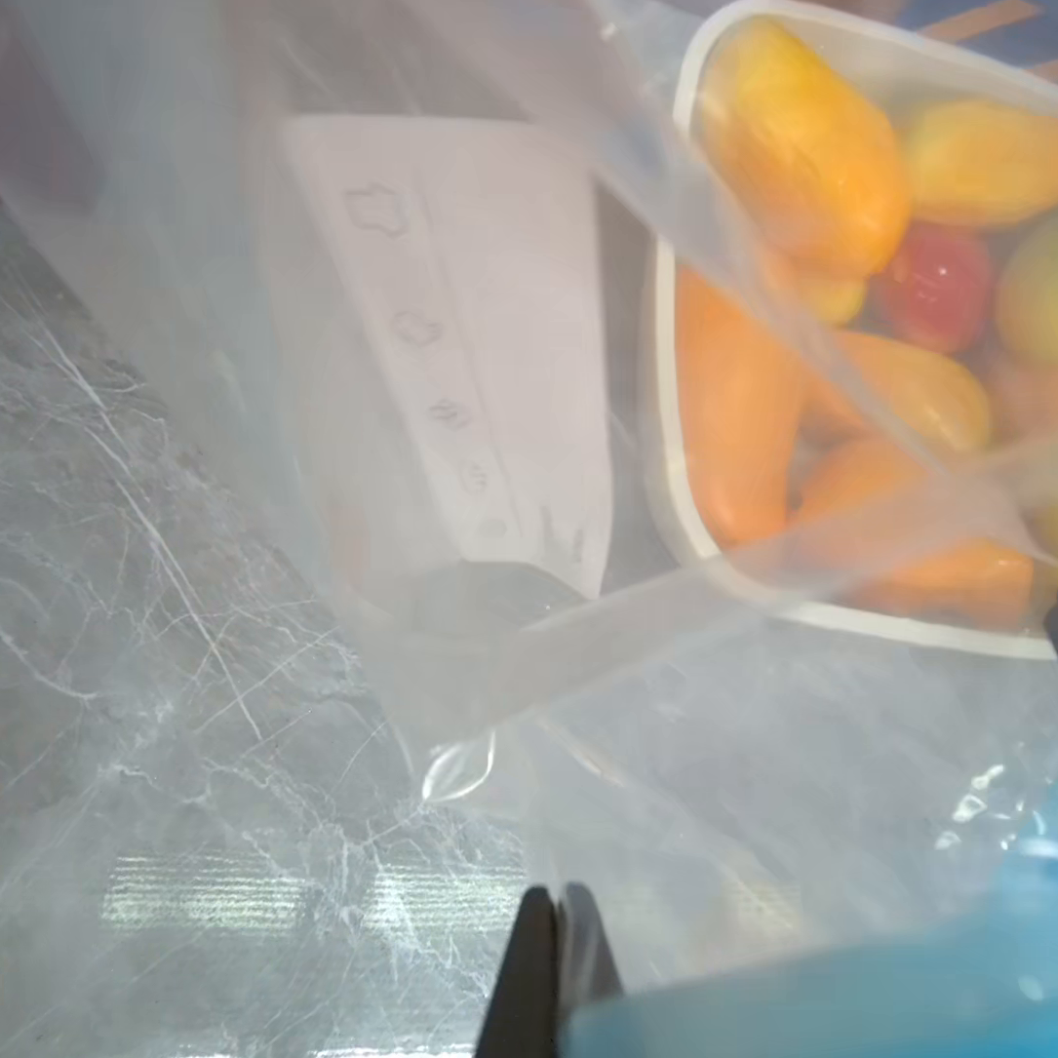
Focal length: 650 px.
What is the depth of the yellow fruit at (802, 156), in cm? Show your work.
Physical size ~ 10.6 cm
Opposite edges: (707, 71), (899, 242)
Apparent size = sqrt((899 - 707)**2 + (242 - 71)**2) = 257 px
Distance from the camera = focal length * physical size / apparent size = 650 * 10.6 / 257 = 26.8 cm
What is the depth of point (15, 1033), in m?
0.245
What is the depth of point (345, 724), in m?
0.289
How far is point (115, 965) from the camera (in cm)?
25.6
